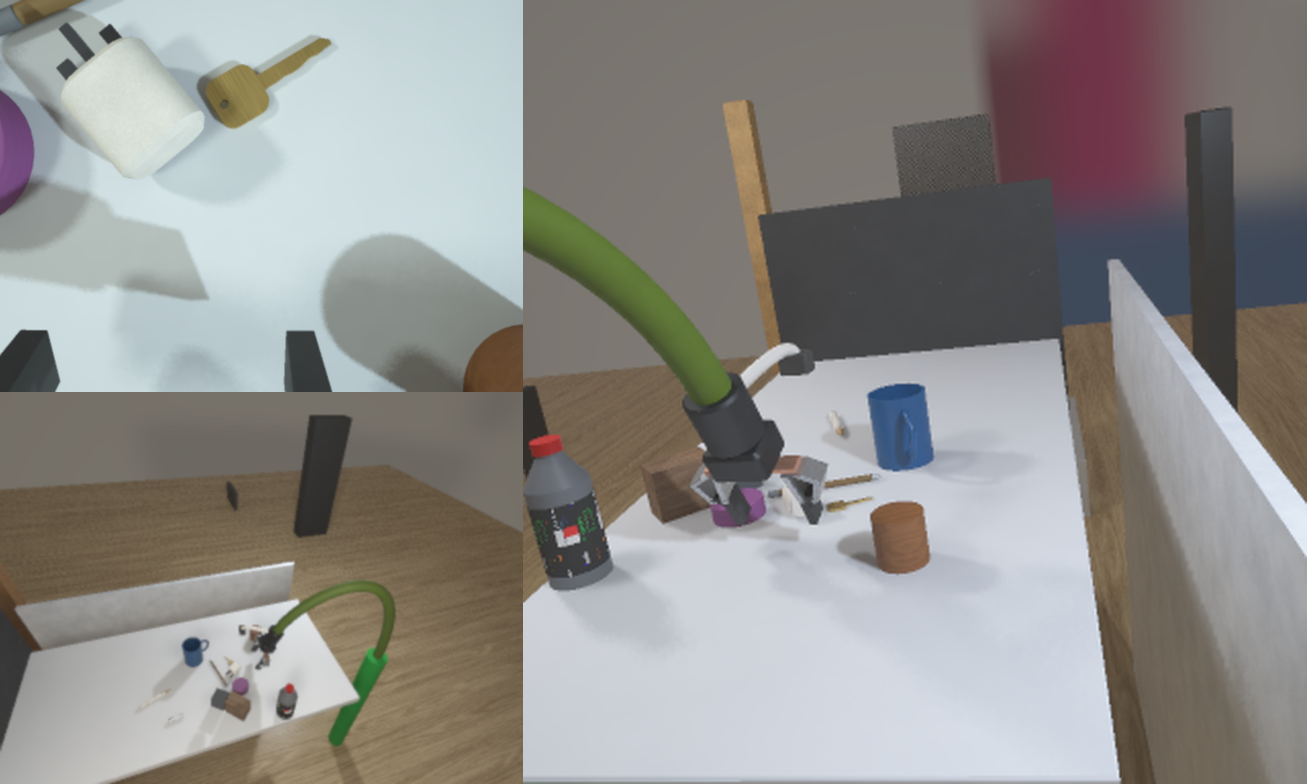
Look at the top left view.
Input: What is the distance between the camera and the point at (223, 250), in cm?
Output: 17.5 centimeters
Input: ok so the key at (253, 86) and the plug at (128, 103), which one is further away from the camera in this shot
Output: The key
Input: What depth does the camera see the point at (496, 66) at, in cm?
Output: 18.1 centimeters
Input: What's the range from the camera to the point at (69, 104), in cm?
Output: 14.6 centimeters
Input: Find the depth of the point at (203, 77). (Unit: cm)
Output: 17.6 centimeters
